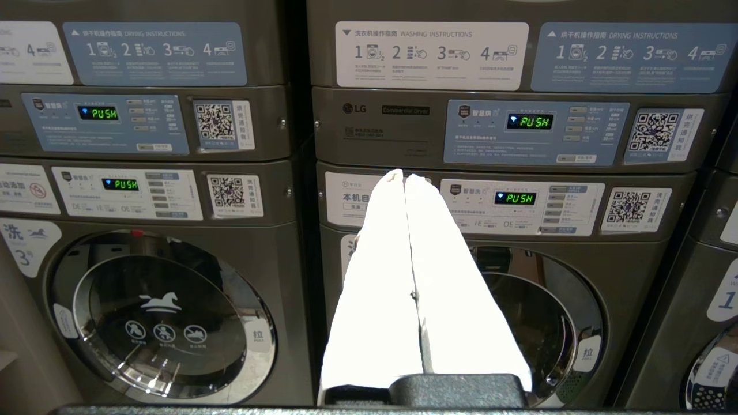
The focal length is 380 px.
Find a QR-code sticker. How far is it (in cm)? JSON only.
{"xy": [234, 188], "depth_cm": 70.9}
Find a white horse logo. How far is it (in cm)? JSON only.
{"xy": [159, 304], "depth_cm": 86.6}
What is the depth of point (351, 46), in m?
0.582
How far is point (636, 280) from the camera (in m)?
0.738
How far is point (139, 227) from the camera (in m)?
0.753
